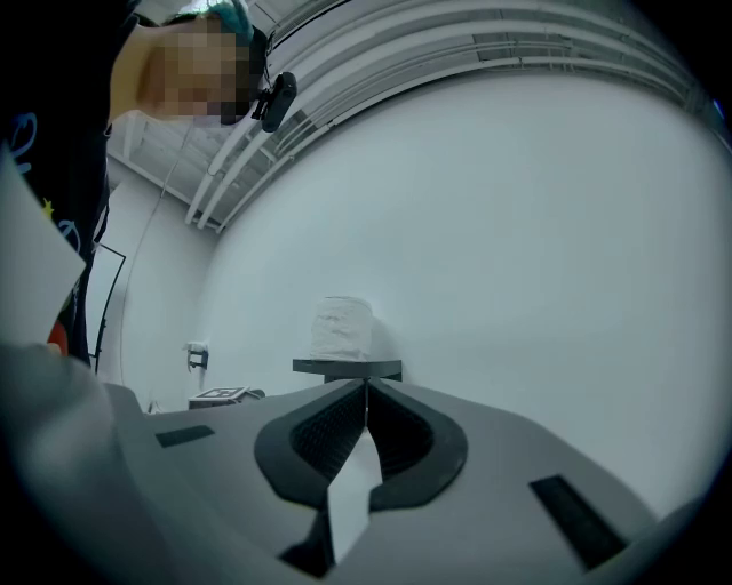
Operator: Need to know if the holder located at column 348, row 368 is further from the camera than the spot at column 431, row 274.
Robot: no
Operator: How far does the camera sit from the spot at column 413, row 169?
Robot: The depth is 43.8cm.
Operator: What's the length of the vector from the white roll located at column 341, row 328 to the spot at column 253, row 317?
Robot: About 50.7cm apart.
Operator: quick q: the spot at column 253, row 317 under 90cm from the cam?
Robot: yes
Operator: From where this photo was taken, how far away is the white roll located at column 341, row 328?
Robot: It's roughly 24.9cm from the lens.
